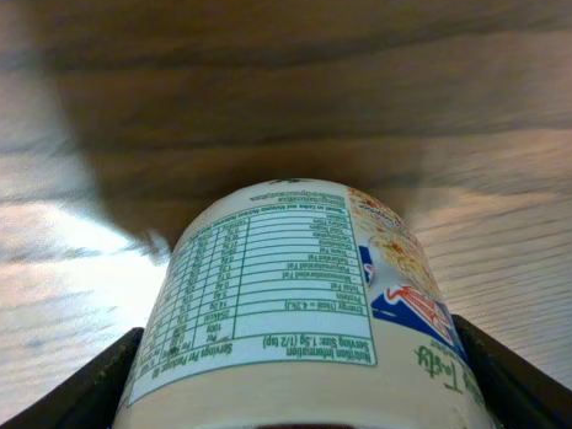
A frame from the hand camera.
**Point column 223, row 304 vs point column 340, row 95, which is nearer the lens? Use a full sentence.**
Of the two, point column 223, row 304 and point column 340, row 95, the one nearest the camera is point column 223, row 304.

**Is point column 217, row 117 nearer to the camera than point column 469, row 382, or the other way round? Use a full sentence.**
Of point column 469, row 382 and point column 217, row 117, nearest the camera position is point column 469, row 382.

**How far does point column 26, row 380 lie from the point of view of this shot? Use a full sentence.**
Point column 26, row 380 sits 12.7 cm from the camera.

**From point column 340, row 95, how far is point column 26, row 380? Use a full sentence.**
The distance from point column 340, row 95 to point column 26, row 380 is 12.9 cm.

